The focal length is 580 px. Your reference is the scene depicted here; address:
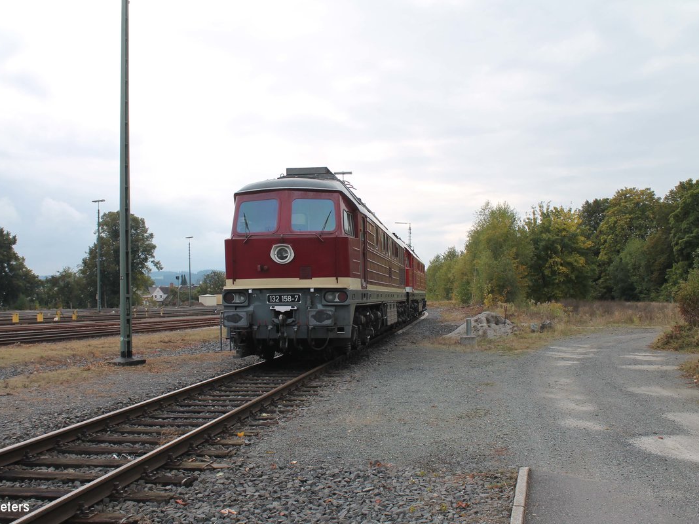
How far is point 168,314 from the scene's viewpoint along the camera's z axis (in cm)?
4139

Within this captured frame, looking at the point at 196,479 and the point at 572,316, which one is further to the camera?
the point at 572,316

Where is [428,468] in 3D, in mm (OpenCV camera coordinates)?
(712, 1859, 5241)

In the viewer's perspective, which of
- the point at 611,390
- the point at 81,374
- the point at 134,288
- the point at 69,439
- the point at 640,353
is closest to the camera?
the point at 69,439

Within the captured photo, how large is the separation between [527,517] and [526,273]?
139ft

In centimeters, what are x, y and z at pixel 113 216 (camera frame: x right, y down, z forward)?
(-2864, -552, 7045)

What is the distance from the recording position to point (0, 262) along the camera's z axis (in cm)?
6321

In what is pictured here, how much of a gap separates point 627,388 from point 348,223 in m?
5.77

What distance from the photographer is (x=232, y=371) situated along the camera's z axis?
11.0 metres

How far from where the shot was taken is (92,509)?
420 cm

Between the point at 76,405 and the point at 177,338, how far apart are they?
39.5ft

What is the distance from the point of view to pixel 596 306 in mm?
37668

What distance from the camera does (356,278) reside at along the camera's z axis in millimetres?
11494

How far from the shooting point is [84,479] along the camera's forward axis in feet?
15.8

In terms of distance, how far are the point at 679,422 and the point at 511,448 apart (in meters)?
2.49

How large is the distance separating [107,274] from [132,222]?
719 centimetres

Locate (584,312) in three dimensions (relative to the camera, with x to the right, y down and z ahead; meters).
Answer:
(13.14, 2.85, 32.74)

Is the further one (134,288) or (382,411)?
(134,288)

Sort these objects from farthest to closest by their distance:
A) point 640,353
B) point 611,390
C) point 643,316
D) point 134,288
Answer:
point 134,288, point 643,316, point 640,353, point 611,390

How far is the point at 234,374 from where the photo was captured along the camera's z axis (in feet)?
34.1

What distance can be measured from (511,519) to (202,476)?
2633mm

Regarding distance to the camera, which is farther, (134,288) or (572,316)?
(134,288)

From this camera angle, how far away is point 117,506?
4.34 metres
